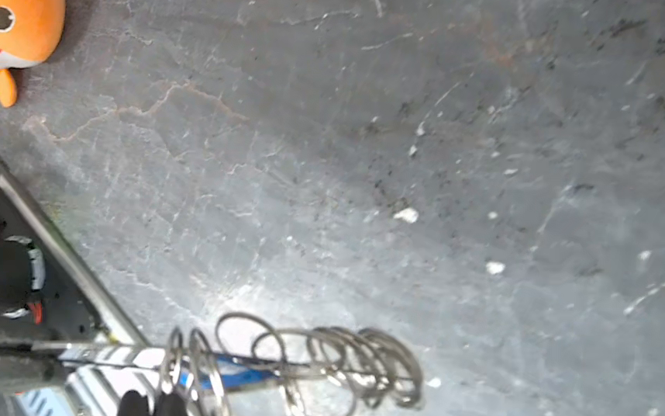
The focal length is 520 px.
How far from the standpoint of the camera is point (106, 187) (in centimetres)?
43.8

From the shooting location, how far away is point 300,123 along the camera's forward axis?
1.280ft

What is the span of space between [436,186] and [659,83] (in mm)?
117

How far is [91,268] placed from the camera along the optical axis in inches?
17.22

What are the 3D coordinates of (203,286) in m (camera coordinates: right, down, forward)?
(-0.099, 0.058, 0.404)

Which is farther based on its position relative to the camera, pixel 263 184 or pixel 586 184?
pixel 263 184

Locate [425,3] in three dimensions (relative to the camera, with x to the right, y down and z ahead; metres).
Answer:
(0.059, -0.128, 0.370)

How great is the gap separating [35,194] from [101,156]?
9.1cm

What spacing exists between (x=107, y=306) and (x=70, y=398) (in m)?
0.080

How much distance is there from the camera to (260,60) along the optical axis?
1.318ft

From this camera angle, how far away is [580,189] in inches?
13.56

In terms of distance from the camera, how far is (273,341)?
38.6 centimetres

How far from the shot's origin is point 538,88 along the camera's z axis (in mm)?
351

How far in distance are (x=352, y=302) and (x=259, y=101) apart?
0.148m

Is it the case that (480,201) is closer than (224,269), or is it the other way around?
(480,201)

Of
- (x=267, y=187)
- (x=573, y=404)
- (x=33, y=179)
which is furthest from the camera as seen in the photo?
(x=33, y=179)

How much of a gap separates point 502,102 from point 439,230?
0.081 m

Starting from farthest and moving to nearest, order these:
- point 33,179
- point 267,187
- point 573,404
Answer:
point 33,179 > point 267,187 > point 573,404

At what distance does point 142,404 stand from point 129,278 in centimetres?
36.5

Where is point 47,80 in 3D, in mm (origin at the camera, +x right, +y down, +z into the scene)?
(-285, -117, 469)

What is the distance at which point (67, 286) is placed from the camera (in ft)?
1.415

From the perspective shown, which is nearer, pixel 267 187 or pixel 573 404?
pixel 573 404

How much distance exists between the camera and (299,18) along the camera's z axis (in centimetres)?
39.5
